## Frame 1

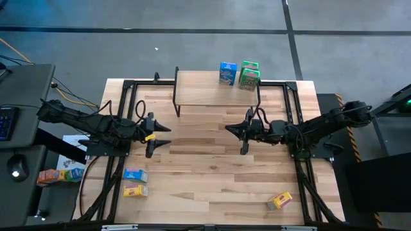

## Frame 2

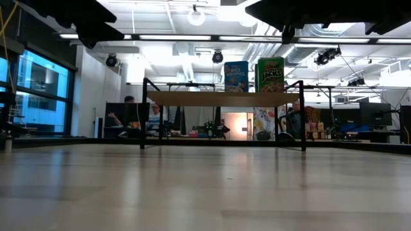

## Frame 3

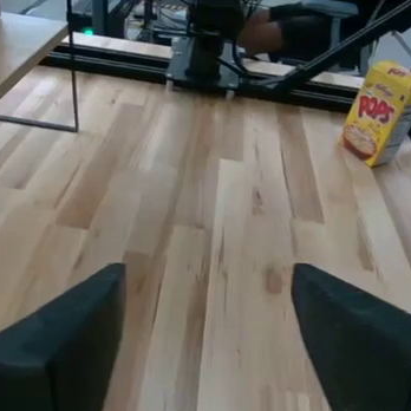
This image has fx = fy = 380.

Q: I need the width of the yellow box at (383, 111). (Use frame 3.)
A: About 3.3 inches.
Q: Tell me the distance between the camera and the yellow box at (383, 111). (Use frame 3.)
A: About 20.3 inches.
